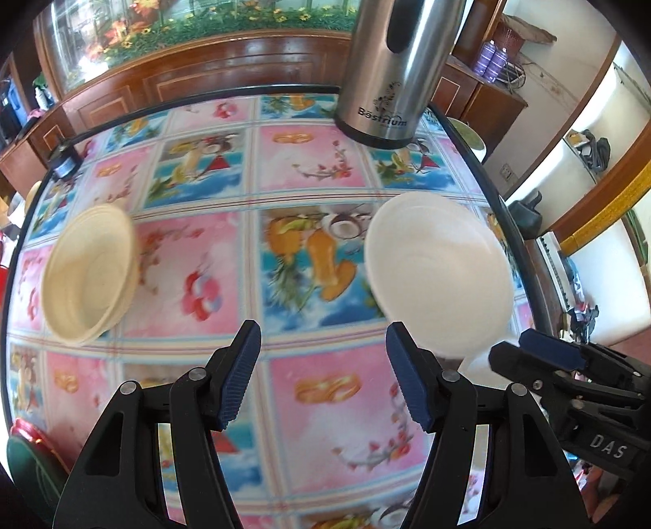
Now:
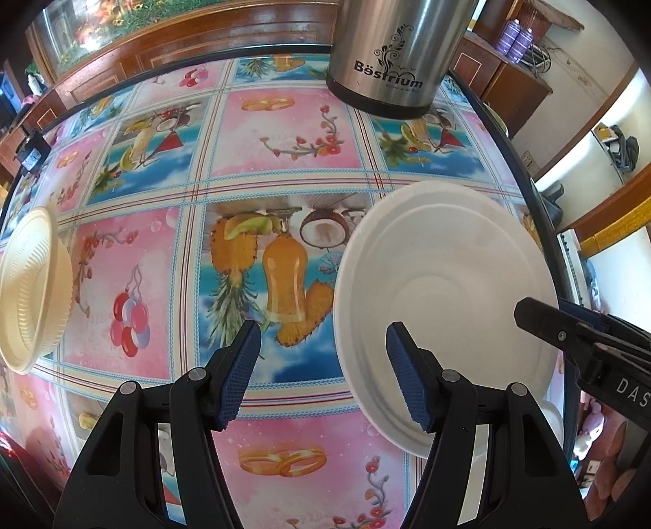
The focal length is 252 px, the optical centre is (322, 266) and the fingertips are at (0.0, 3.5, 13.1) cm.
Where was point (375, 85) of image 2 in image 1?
[373, 125]
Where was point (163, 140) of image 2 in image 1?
[211, 161]
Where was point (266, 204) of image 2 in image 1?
[304, 211]
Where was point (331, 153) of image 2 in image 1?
[344, 176]
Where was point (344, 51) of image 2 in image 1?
[347, 98]
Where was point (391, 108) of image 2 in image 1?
[384, 142]
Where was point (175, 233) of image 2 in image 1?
[237, 229]
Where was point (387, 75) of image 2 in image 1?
[381, 118]
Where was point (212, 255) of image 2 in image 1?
[270, 244]
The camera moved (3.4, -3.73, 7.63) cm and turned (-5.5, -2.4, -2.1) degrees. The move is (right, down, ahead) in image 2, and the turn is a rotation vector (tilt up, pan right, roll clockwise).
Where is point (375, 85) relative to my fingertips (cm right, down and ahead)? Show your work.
In image 1: (373, 125)
Lens distortion: too large to triangulate
Estimated depth ~ 18.3 cm
Right of the camera ~ 4.8 cm
Down from the camera ~ -16.5 cm
Offset = (right, down, depth) - fingertips = (4.8, -16.5, 18.3) - (0.0, 3.5, 13.1) = (4.8, -20.0, 5.2) cm
If I closed now, would that point be between the fingertips? no
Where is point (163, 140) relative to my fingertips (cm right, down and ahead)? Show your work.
In image 1: (211, 161)
Lens distortion: too large to triangulate
Estimated depth ~ 18.6 cm
Right of the camera ~ -15.5 cm
Down from the camera ~ -12.3 cm
Offset = (right, down, depth) - fingertips = (-15.5, -12.3, 18.6) - (0.0, 3.5, 13.1) = (-15.5, -15.8, 5.5) cm
If I closed now, would that point be between the fingertips? no
